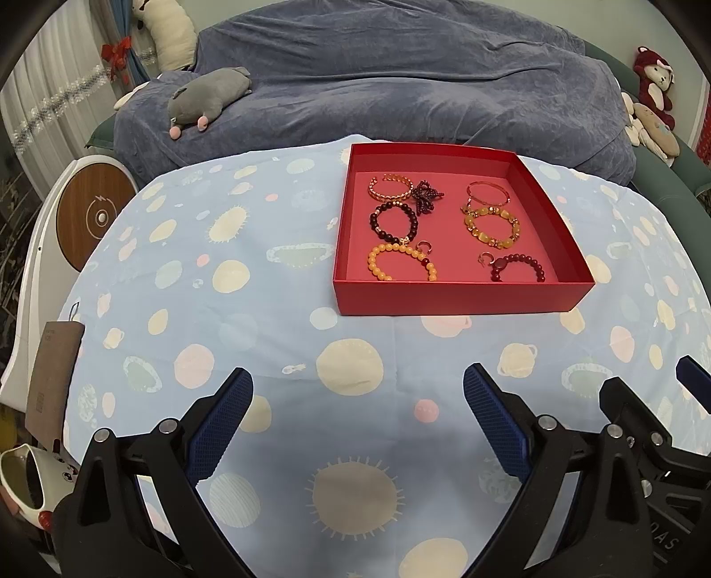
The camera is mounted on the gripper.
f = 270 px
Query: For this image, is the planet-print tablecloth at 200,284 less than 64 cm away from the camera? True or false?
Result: True.
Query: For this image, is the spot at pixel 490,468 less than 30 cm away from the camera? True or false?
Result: True.
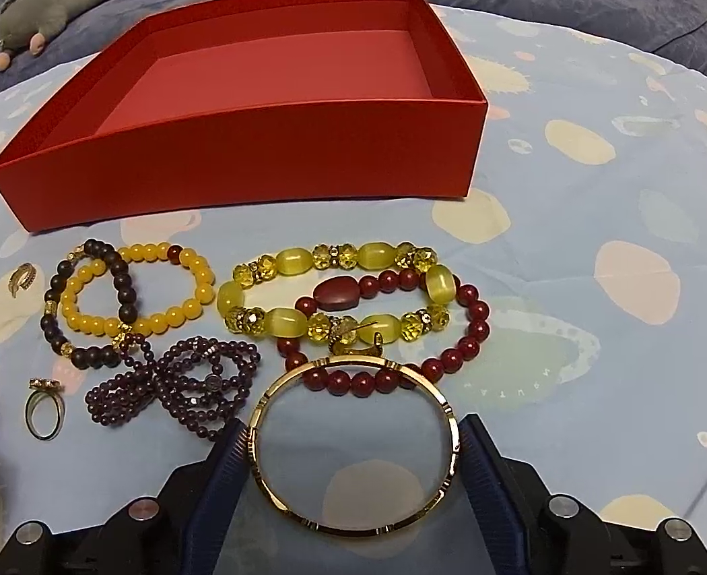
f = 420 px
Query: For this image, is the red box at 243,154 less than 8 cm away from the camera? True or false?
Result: False.
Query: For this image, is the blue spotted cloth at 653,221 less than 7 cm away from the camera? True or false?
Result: False.
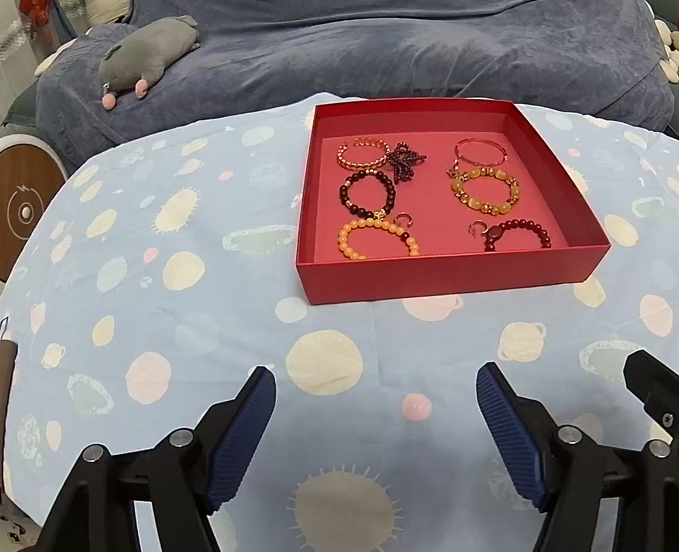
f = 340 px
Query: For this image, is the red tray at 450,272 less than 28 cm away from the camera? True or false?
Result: True.
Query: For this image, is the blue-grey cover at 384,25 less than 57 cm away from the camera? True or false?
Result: False.
